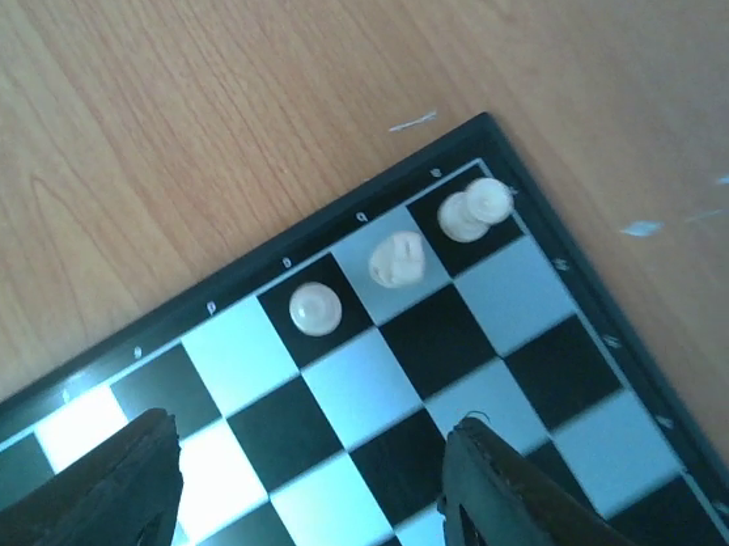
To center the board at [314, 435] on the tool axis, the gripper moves 0.1 centimeters left and 6.1 centimeters down.
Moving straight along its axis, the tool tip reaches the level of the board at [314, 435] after 6.4 centimeters.
